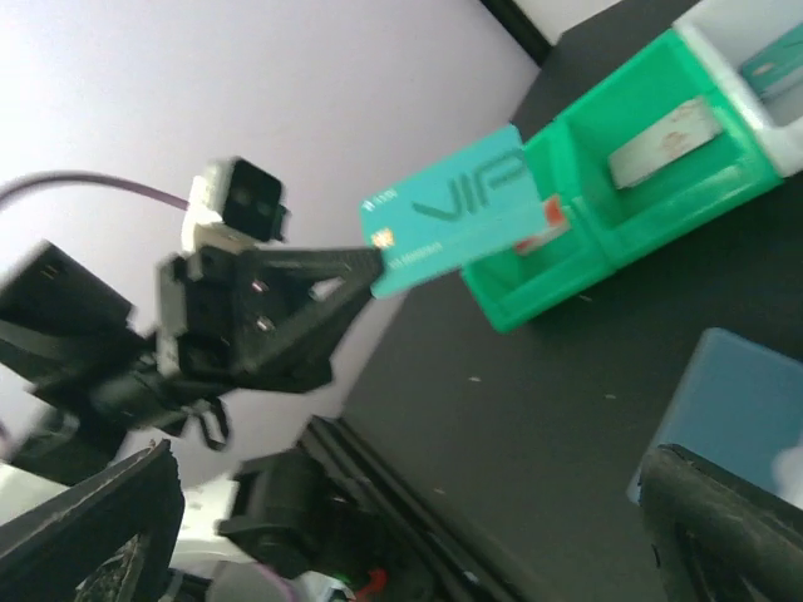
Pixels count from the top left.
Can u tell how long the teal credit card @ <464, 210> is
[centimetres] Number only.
7.3
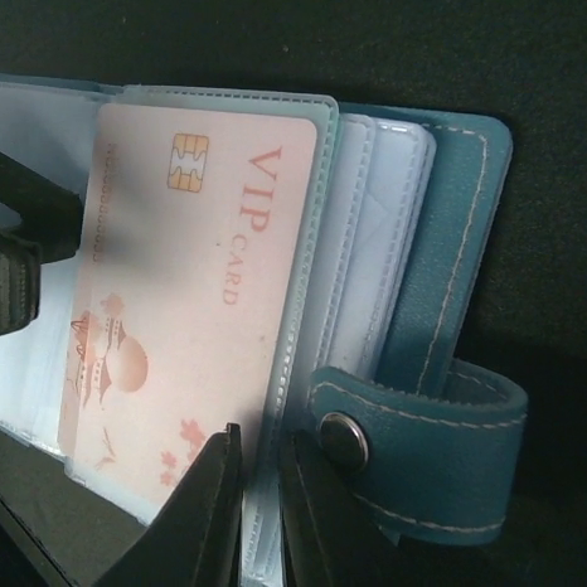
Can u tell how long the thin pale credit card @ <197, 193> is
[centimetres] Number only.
8.3
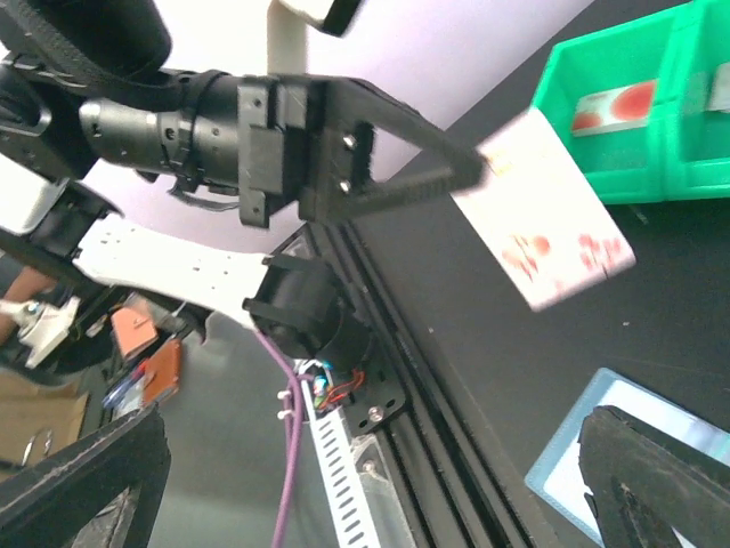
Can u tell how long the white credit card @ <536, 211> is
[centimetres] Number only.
8.7
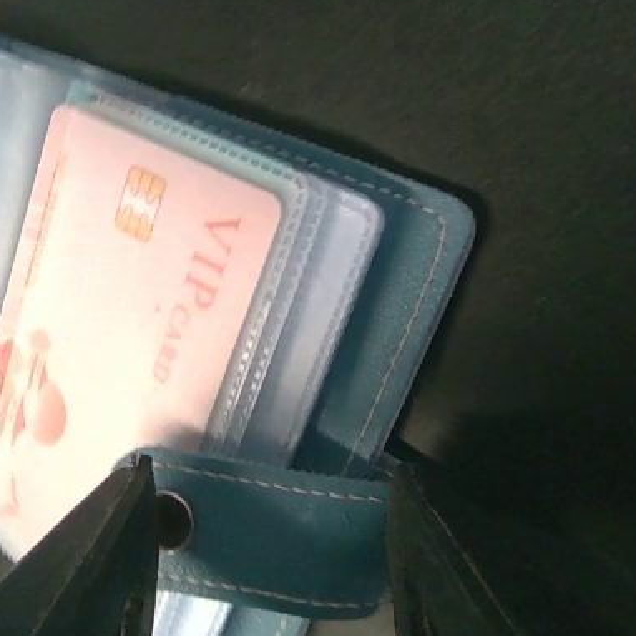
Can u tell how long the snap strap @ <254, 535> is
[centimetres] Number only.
3.3
